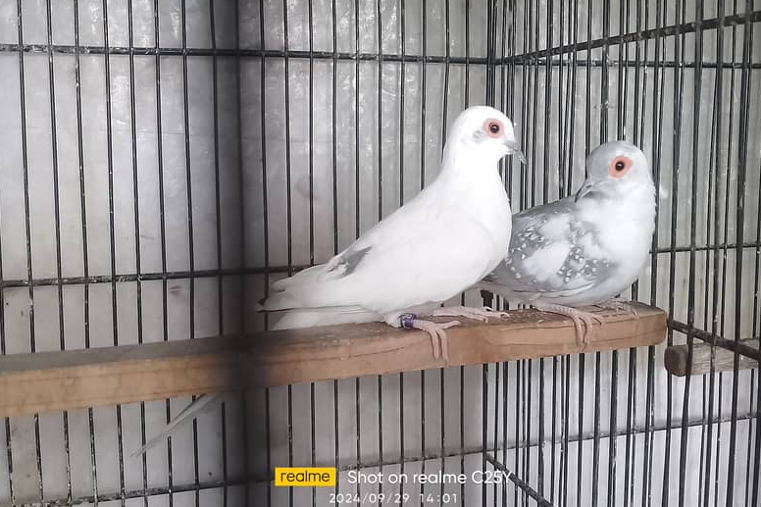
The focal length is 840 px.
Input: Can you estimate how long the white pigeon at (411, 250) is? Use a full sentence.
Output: Judging from the image, the white pigeon at (411, 250) is about 19.5 cm long.
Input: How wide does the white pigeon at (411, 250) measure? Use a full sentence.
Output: The white pigeon at (411, 250) has a width of 5.6 cm.
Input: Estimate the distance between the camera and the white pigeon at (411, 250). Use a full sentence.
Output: The distance between the lens and the white pigeon at (411, 250) is 32.7 cm.
